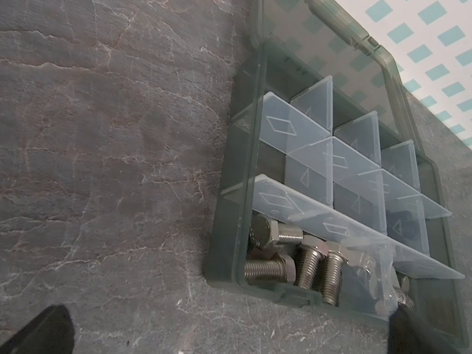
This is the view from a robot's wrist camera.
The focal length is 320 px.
1. Q: lateral offset of the silver screw at (312, 246) from the end effector's fingertips. Use millimetres. Just the number. Count right as positive.
77
2. So how far away from us is the silver screw at (312, 246) in this picture, in millimetres? Just the number.
272
